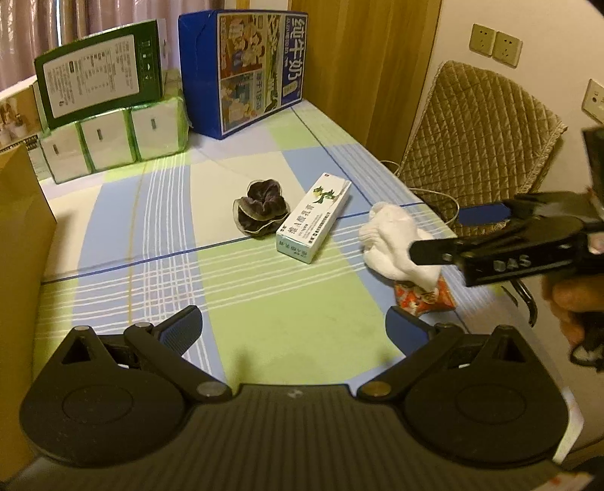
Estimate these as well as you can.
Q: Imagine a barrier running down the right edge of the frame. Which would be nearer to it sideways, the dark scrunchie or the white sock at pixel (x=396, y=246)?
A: The white sock.
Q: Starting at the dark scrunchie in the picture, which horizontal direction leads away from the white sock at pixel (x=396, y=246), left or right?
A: Left.
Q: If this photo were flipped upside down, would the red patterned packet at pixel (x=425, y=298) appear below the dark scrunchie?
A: No.
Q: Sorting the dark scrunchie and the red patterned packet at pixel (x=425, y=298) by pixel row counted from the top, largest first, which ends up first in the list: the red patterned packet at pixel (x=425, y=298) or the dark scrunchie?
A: The red patterned packet.
